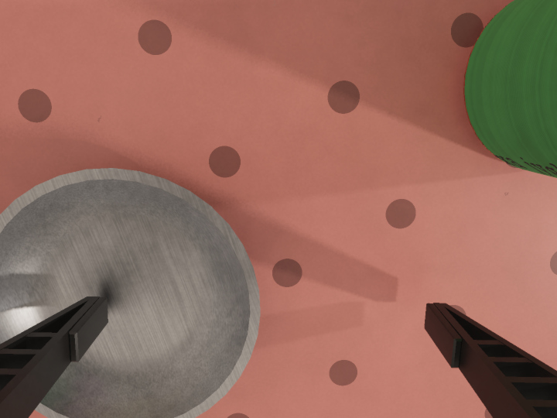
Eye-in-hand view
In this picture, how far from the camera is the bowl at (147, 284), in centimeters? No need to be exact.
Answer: 15cm
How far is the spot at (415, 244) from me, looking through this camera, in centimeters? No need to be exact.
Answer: 16cm
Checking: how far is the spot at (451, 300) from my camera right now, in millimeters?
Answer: 162mm
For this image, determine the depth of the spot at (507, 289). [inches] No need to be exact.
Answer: 6in
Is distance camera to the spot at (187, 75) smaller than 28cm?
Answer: yes
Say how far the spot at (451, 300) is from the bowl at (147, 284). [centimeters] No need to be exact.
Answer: 10cm
